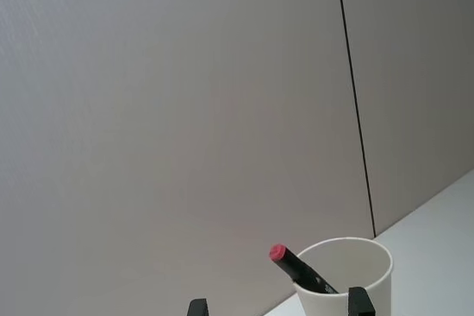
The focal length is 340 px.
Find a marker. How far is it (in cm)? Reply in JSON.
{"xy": [302, 274], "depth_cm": 27.6}
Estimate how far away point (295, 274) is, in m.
0.277
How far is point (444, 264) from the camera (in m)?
0.439
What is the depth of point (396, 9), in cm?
48.6
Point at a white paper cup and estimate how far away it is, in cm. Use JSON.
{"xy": [348, 262], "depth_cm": 32.9}
